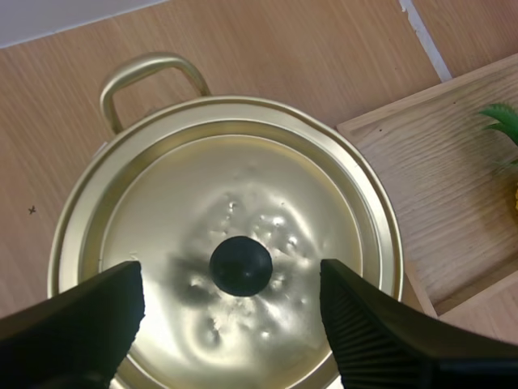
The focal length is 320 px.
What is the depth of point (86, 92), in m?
0.228
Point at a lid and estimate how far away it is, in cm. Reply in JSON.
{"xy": [244, 186], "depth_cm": 16.3}
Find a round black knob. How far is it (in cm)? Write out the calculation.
Location: (240, 264)
Edges: (213, 251), (268, 282)
Size in the image = √((268 - 213)² + (282 - 251)²) = 63 px
Physical size ≈ 2.9 cm
Depth = focal length × physical size / size in the image = 320 × 2.9 / 63 = 14.7 cm
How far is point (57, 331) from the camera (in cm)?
6.9
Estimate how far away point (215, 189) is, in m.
0.161
